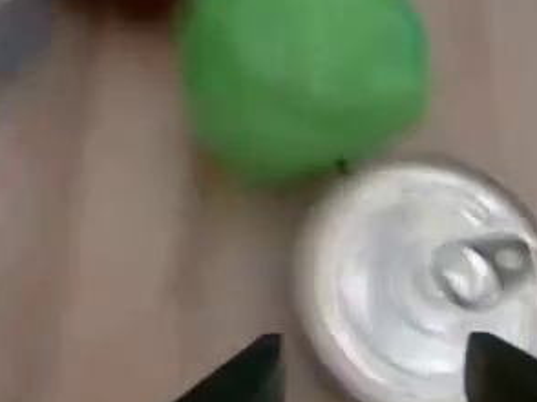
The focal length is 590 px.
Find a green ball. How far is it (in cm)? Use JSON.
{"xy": [304, 52], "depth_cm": 16.7}
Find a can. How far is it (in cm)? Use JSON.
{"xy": [424, 313], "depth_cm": 19.1}
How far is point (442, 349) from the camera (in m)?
0.190
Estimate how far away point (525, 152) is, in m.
0.254
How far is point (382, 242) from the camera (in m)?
0.196
